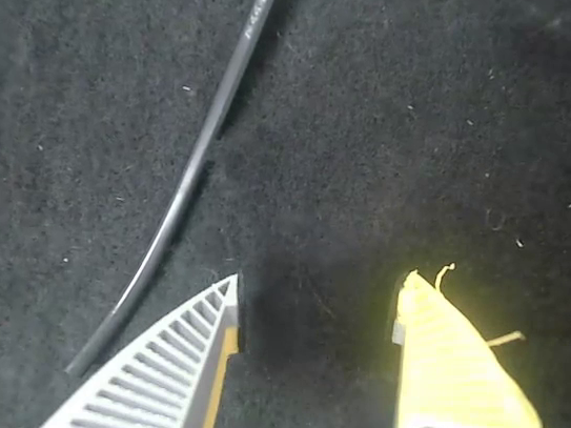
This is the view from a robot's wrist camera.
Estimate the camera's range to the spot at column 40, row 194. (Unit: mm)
The camera is 150 millimeters from the spot at column 40, row 194.
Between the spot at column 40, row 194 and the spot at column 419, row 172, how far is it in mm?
Looks like 115 millimeters.
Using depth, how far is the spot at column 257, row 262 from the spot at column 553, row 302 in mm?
Roughly 84 millimeters.
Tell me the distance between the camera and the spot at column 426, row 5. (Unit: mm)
Its depth is about 135 millimeters.
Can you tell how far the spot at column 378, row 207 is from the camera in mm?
The camera is 136 millimeters from the spot at column 378, row 207.
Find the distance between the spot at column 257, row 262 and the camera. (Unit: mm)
141 millimeters or so.
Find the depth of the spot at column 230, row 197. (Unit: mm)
It's about 142 millimeters away.
